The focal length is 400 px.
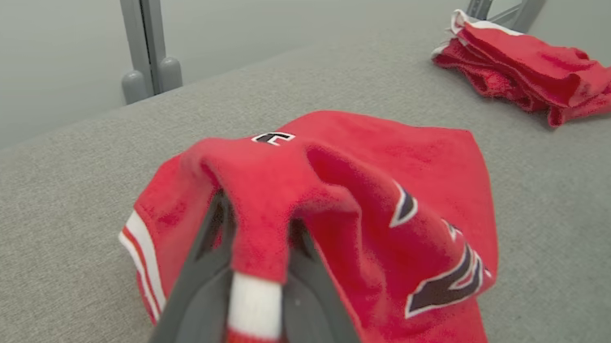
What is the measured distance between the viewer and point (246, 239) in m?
0.075

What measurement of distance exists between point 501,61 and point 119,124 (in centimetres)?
37.0

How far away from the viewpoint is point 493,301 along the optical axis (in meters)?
0.262

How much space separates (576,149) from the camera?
0.387 metres

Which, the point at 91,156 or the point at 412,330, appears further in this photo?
the point at 91,156

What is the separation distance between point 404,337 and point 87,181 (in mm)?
241

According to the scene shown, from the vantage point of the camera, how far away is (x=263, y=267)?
7.3cm

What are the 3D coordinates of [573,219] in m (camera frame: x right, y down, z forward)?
(0.201, 0.036, 0.322)

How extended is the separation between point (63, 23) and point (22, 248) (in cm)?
38.6

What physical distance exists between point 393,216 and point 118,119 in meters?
0.312

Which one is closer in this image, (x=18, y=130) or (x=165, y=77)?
(x=18, y=130)

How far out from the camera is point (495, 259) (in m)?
0.266

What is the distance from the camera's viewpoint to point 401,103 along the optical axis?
0.407m

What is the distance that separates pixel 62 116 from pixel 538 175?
61.4 centimetres

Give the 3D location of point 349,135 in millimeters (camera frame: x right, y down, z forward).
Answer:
(32, -25, 297)

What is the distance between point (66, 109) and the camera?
573mm

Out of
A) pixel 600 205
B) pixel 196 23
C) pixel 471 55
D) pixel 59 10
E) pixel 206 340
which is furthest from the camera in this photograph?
pixel 196 23

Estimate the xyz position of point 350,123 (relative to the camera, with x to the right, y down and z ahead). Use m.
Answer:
(0.034, -0.036, 0.308)

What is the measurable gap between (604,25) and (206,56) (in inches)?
34.80

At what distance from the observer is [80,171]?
0.300 metres

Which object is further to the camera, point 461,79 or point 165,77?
point 165,77

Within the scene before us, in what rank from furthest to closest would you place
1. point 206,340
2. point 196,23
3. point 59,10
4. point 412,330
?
point 196,23 → point 59,10 → point 412,330 → point 206,340

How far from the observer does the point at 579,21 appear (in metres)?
0.969
